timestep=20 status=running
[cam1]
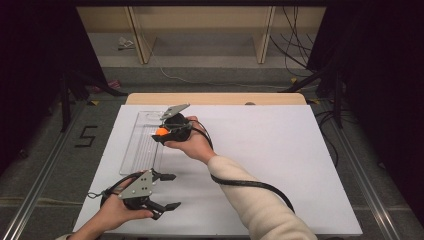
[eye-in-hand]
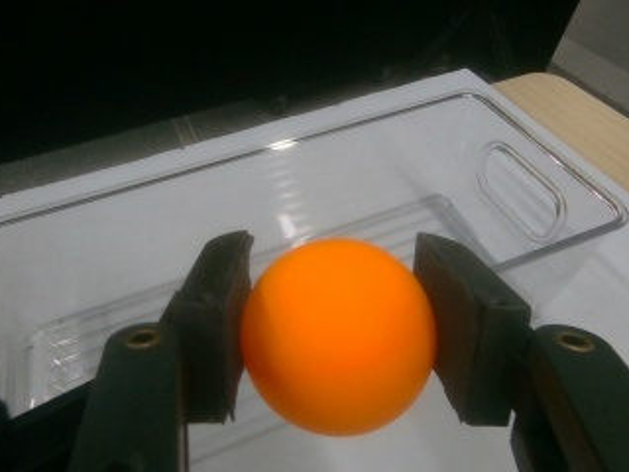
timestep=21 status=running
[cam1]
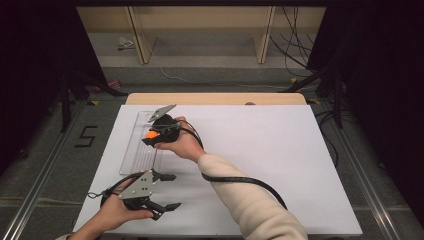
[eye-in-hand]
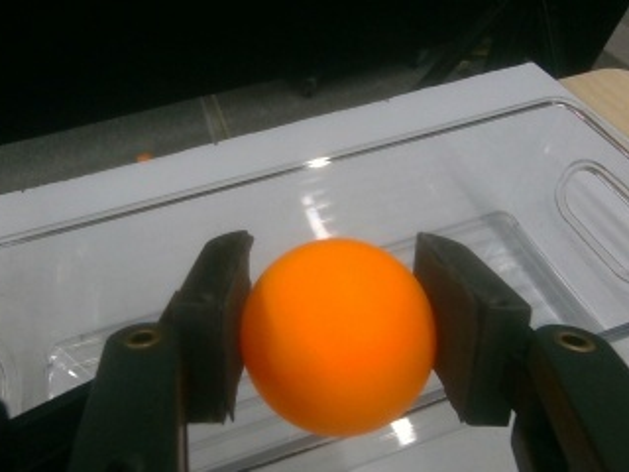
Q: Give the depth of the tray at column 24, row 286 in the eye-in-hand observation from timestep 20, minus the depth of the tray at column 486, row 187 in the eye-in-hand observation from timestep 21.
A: -1.2 inches
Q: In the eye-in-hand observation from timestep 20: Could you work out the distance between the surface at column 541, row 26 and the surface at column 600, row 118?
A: 37.6 inches
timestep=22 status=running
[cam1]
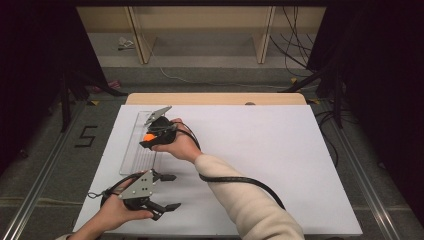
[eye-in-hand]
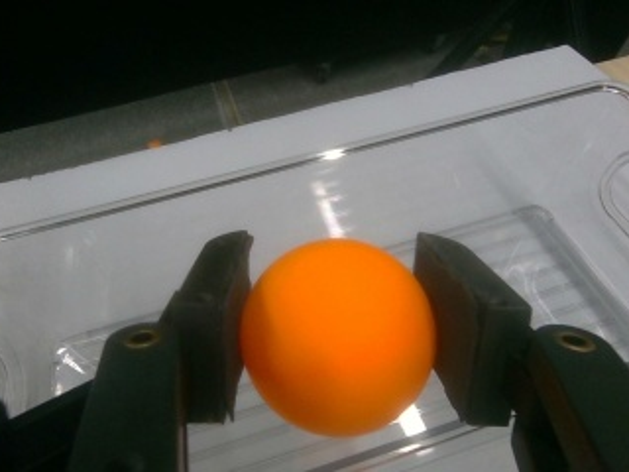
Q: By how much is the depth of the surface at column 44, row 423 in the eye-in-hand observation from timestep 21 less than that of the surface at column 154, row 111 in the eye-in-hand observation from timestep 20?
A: 40.8 inches
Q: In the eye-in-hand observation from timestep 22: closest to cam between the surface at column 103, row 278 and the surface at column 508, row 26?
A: the surface at column 103, row 278
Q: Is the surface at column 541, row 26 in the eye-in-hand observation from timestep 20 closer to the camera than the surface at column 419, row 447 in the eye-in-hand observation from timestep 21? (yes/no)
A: no
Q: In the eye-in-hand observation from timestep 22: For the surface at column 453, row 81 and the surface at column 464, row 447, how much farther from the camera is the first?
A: 5.1 inches
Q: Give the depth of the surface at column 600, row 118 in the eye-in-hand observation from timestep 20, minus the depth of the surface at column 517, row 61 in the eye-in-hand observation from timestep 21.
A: -36.0 inches
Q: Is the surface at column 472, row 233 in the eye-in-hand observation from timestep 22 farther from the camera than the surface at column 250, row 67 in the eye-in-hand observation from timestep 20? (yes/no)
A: no
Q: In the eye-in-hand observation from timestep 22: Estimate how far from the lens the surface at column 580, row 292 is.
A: 7.8 inches
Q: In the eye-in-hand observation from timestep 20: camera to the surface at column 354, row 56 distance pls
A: 48.6 inches
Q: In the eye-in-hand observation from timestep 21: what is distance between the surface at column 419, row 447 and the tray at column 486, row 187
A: 5.0 inches
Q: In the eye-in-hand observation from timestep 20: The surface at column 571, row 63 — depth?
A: 65.8 inches
